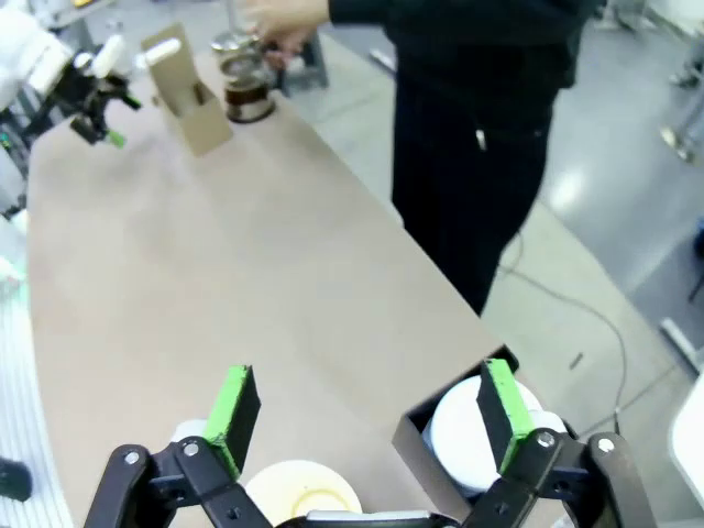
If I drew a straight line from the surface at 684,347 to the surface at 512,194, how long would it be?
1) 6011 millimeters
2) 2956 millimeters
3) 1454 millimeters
3

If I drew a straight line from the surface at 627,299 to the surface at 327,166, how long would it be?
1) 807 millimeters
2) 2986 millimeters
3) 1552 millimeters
3

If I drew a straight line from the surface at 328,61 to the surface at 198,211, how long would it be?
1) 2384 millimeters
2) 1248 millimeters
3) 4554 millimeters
1

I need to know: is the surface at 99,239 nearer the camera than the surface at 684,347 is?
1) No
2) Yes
2

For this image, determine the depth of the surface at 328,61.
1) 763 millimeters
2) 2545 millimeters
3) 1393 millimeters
2

